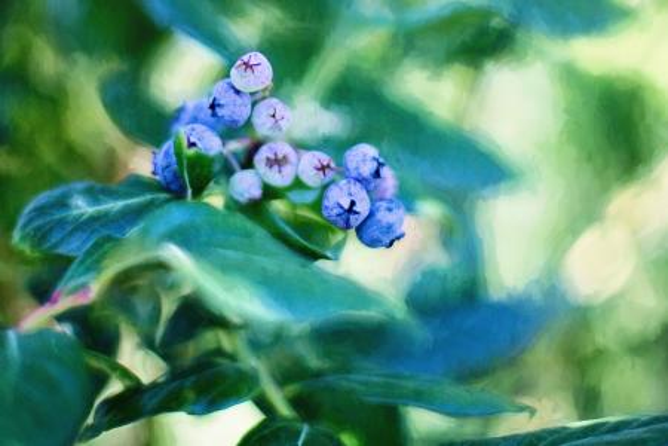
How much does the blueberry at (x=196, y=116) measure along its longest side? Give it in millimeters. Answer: 12 mm
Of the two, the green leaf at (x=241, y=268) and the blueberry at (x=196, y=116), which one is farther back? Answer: The blueberry
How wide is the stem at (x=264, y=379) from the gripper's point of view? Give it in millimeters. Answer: 3 mm
